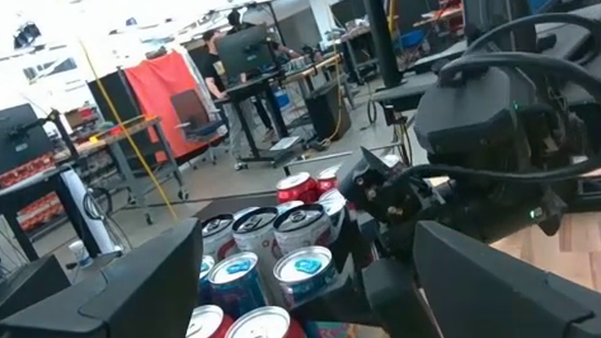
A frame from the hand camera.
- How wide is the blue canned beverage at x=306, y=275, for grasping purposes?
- I'd say 4.9 cm.
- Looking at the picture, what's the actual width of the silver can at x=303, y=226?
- 5.4 cm
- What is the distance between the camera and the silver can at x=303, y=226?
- It's about 39.0 cm away.
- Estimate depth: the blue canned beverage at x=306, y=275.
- The blue canned beverage at x=306, y=275 sits about 34.0 cm away.
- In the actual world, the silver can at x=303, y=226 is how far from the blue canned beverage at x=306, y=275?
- I get 5.9 cm.
